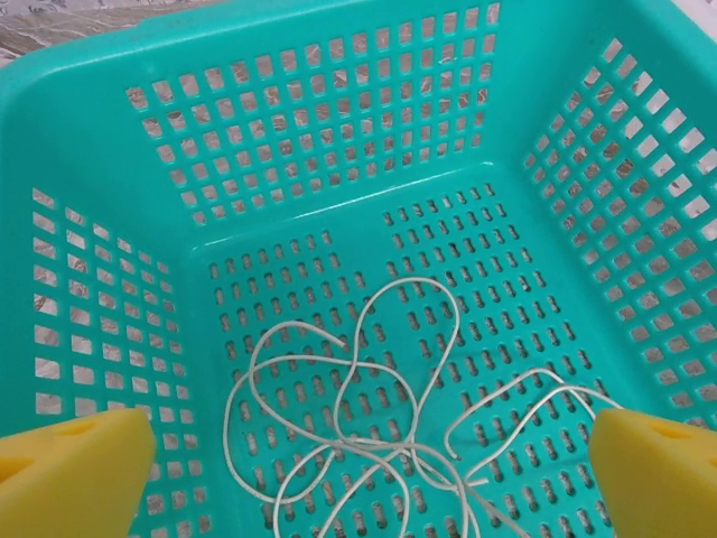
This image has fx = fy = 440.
Where's the teal basket at (337, 135) relative to the claw, left or right?
=> I'm going with left.
Advance the TCP 30 centimeters along its approach direction: would it remain short of the teal basket at (337, 135)? Write 1 for yes and 0 for no.
=> 0
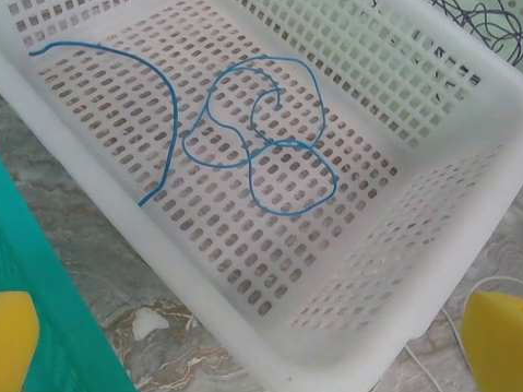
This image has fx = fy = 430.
Where's the white basket at (499, 101) relative to the claw, left or right?
=> I'm going with right.
Advance the TCP 10 centimeters along its approach direction: would it remain short of the white basket at (499, 101)? Write 1 for yes and 0 for no.
=> 1
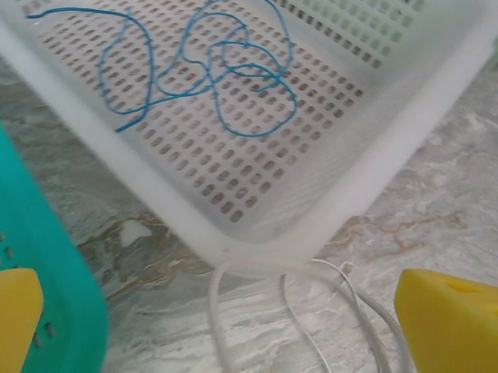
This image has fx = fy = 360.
Where's the white basket at (453, 37) relative to the claw, left or right?
=> I'm going with right.
Advance the TCP 11 centimeters along its approach direction: would it remain short of the white basket at (453, 37)? Write 1 for yes and 0 for no.
=> 1
